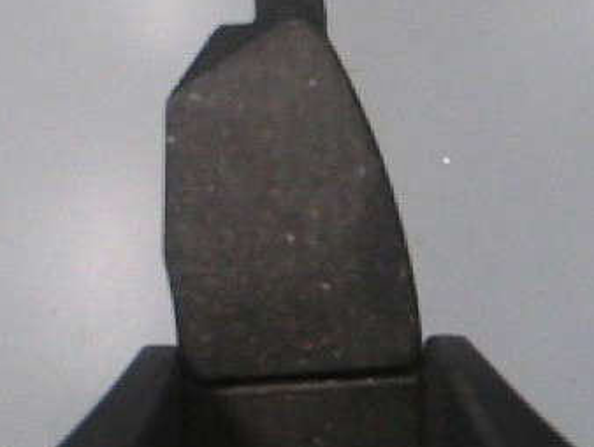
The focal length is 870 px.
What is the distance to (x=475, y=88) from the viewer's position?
4.775 feet

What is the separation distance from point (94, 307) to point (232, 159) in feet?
3.750

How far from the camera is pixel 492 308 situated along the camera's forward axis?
3.978 ft

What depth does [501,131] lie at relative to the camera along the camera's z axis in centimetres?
139.9

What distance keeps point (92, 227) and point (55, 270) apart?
8.4 cm

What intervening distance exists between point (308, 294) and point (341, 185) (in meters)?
0.015

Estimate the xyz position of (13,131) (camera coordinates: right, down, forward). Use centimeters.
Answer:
(-46.2, -15.0, 141.1)

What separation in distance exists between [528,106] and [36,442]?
0.909 meters

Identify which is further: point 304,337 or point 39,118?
point 39,118

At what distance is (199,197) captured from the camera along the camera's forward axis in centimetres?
11.7

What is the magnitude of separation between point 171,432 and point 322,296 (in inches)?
1.00

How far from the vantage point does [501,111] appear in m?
1.425

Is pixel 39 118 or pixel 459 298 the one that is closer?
pixel 459 298

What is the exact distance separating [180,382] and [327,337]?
2.0cm

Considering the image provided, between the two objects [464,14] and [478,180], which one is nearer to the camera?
[478,180]

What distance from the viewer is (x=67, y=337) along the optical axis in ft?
3.926

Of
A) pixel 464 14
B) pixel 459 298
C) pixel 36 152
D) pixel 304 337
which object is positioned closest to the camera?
pixel 304 337

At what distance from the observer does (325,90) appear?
0.390 ft

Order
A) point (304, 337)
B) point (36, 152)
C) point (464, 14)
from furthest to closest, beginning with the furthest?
1. point (464, 14)
2. point (36, 152)
3. point (304, 337)

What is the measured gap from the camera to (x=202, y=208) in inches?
4.61

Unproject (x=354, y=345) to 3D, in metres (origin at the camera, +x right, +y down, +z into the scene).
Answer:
(0.007, 0.016, 0.114)

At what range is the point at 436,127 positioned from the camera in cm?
140.6

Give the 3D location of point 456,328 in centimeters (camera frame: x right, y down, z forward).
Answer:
(21.8, 14.4, 119.7)
